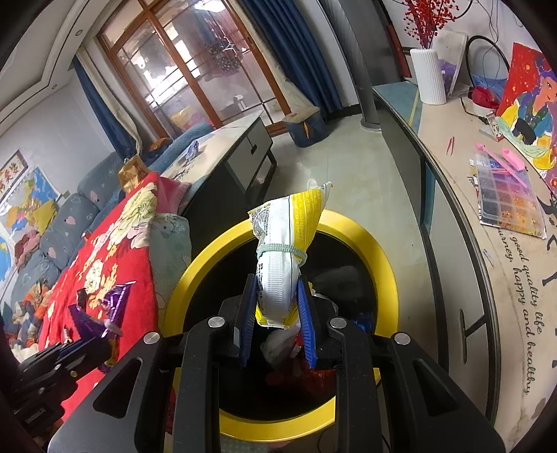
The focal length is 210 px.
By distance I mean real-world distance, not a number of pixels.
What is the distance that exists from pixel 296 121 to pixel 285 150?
0.973 feet

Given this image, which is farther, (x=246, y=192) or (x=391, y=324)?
(x=246, y=192)

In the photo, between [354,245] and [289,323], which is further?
[354,245]

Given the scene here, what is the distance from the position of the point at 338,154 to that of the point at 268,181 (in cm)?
49.7

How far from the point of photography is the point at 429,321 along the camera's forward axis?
0.465 metres

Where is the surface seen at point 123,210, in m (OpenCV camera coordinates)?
(-0.456, -0.054, 0.517)

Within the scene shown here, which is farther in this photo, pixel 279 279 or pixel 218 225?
pixel 218 225

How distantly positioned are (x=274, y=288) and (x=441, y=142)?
1.626ft

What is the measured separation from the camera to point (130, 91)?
5.940 feet

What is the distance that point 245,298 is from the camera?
3.80 inches

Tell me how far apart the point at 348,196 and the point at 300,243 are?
964 millimetres

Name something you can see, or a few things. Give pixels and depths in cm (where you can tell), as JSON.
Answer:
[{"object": "bin", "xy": [362, 240], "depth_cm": 20.1}, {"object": "dark counter", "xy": [464, 200]}]

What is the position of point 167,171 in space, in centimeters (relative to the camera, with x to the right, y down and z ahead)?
(-70.8, -36.7, 121.9)

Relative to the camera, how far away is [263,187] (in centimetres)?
132.4

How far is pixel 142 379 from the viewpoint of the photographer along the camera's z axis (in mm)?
44

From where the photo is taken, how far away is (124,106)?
6.131 ft

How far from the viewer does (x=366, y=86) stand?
1.134m

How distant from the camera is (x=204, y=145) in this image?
1245mm
